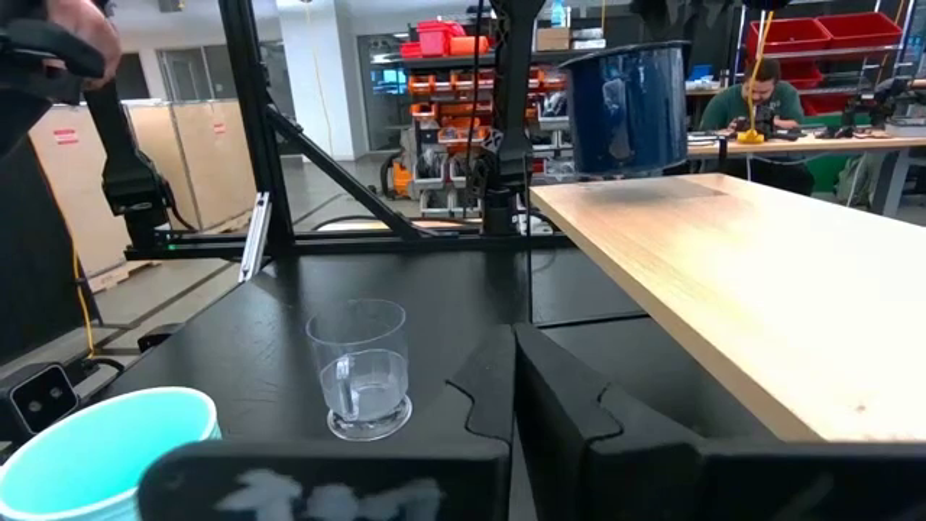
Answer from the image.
how much to nudge the hand left or right for the turquoise mug at (x=73, y=475)
(in meters) Just the number. Positive means right.
=> -0.21
Vertically, in the gripper's view, how far is the turquoise mug at (x=73, y=475) from the jaws' center line? (in meters) Just the number. Positive means down.
=> +0.12
How far ahead, along the approach direction, is the turquoise mug at (x=73, y=475) from the gripper fingers? (in meters) Just the number.
=> 0.08
